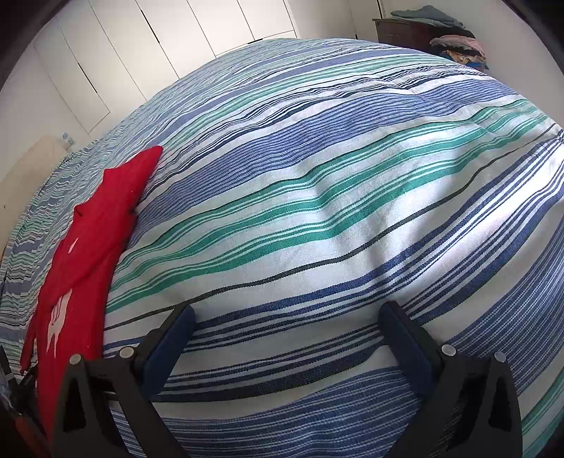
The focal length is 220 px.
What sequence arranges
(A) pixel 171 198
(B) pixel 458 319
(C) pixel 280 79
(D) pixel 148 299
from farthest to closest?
(C) pixel 280 79, (A) pixel 171 198, (D) pixel 148 299, (B) pixel 458 319

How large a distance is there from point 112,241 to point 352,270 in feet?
0.71

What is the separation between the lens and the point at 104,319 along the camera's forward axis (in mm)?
131

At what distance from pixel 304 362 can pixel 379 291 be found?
0.04m

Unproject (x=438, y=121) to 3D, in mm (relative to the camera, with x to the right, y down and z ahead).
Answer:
(121, -94, 117)

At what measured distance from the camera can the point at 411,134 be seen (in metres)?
0.12

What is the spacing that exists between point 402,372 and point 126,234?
24.3 cm

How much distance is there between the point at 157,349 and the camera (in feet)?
0.22

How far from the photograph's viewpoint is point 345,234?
104 millimetres

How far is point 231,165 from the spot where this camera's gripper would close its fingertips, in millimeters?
112

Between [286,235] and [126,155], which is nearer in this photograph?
[286,235]

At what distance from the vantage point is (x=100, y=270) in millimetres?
151

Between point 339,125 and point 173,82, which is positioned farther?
point 173,82

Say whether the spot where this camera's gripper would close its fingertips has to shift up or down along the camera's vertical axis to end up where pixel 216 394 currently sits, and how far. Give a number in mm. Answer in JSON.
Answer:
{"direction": "down", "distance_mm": 38}

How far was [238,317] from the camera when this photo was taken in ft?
0.33

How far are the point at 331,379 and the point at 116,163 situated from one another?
0.52m

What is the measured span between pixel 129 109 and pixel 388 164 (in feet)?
8.02

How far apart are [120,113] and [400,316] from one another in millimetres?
2537

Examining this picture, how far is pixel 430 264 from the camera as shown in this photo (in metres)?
0.08

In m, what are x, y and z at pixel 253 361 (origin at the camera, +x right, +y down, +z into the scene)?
(-0.014, 0.055, 0.088)

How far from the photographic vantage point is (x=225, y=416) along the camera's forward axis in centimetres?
7.5

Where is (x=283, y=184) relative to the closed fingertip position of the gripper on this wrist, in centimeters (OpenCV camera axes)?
(-0.1, -7.3, 0.5)

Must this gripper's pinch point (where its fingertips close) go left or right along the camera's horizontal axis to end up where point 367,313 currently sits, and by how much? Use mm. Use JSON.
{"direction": "right", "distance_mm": 36}

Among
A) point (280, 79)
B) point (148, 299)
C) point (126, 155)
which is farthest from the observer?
point (126, 155)

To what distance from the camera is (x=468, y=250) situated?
78mm

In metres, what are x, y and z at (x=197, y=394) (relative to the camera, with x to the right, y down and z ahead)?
(-0.044, 0.079, 0.085)

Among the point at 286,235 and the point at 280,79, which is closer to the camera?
the point at 286,235
